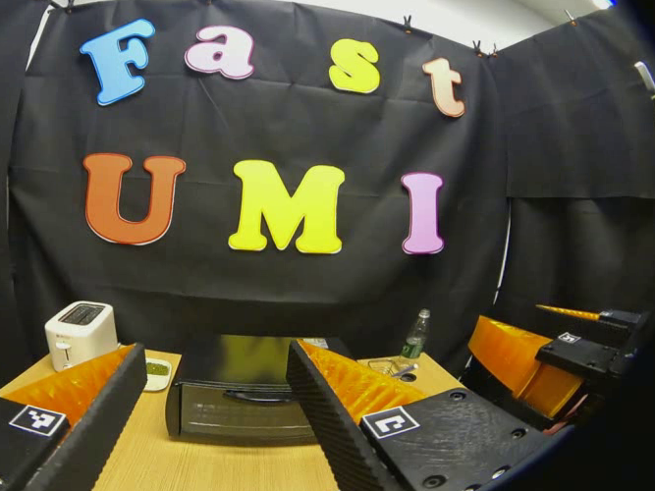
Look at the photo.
Measure how far point (x=89, y=245) and point (x=435, y=184) are from each other. [cm] Leave out the unit.
=> 107
In this image, which is closer: point (x=435, y=184) or point (x=24, y=212)?
=> point (x=24, y=212)
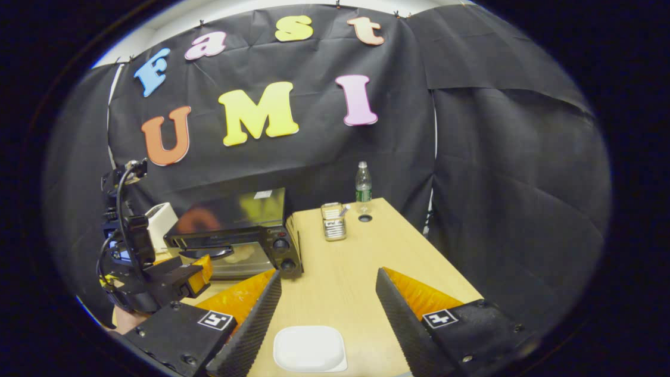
Measure how far point (x=479, y=161) and point (x=238, y=142) are from each other. [cm] Leave out the unit.
=> 112
In this image, which is closer: point (x=227, y=195) or point (x=351, y=289)?
=> point (x=351, y=289)
